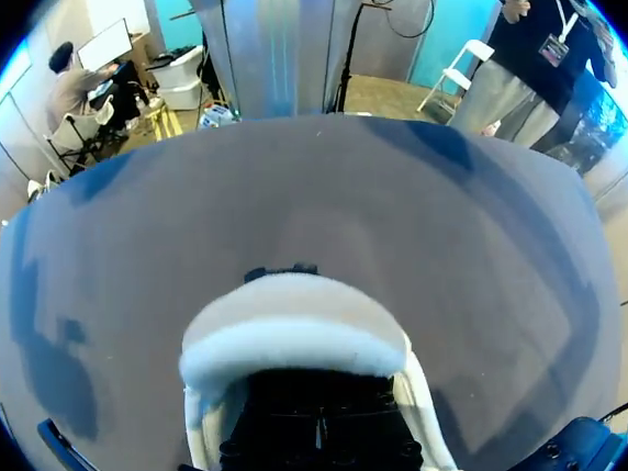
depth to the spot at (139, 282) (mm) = 147
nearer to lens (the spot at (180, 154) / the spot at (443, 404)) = spot at (443, 404)
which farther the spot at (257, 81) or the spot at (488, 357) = spot at (257, 81)
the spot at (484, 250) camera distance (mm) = 172
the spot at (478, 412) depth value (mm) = 109
